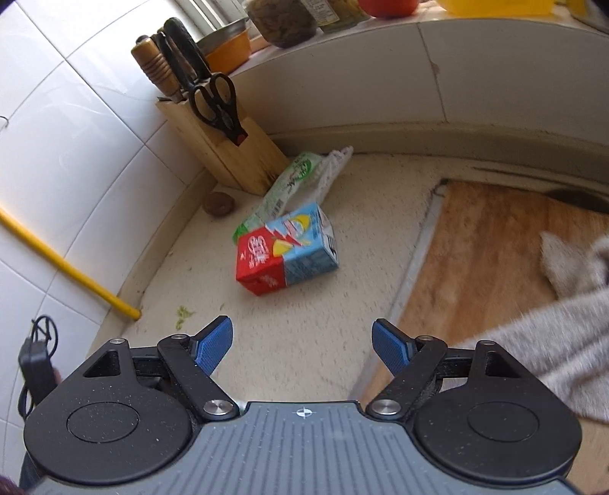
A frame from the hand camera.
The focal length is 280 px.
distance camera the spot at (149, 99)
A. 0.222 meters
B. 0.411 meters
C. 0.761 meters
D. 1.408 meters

B.

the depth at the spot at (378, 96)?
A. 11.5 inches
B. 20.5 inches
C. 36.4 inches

A.

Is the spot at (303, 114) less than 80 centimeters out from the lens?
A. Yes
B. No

A.

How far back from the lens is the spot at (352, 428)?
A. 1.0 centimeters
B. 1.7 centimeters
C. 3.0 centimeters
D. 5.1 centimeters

D.

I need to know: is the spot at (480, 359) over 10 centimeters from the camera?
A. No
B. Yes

A.

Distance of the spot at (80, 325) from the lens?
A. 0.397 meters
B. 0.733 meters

A.

